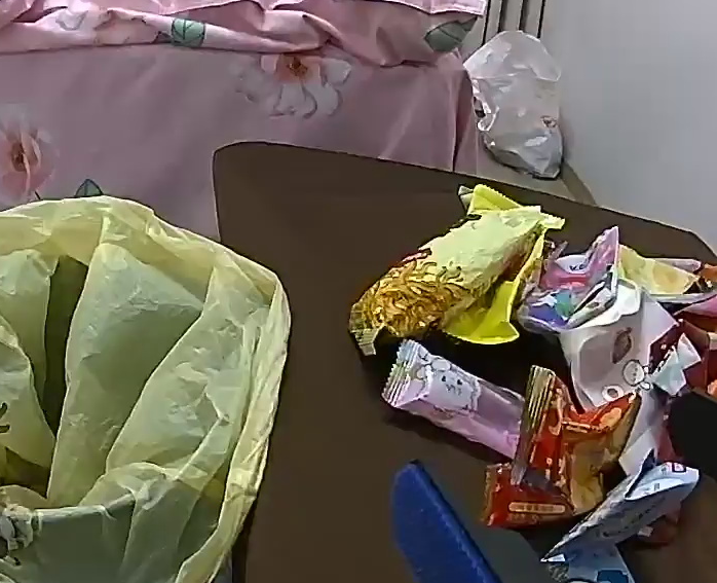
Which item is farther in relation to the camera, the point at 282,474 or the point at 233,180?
the point at 233,180

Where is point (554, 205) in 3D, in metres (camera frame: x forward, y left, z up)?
(0.604, -0.198, 0.083)

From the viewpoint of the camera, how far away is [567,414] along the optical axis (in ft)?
0.861

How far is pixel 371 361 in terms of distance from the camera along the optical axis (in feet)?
1.059

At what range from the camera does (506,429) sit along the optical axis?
298mm

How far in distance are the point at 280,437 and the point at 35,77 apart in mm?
503

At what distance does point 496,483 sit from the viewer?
0.255 meters

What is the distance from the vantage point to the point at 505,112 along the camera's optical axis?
192.1cm

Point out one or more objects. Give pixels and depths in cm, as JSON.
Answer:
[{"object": "yellow bag", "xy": [71, 414], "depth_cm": 31.7}]

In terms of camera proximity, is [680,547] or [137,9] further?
[137,9]

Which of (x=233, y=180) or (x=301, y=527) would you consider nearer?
(x=301, y=527)

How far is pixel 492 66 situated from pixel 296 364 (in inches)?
73.32

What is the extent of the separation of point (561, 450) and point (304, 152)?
14.94 inches

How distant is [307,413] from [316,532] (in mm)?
63

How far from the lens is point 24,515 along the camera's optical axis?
0.731ft

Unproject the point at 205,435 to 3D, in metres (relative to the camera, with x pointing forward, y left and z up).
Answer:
(0.272, 0.067, -0.065)

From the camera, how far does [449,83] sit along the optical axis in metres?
0.629

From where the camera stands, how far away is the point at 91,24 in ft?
1.776
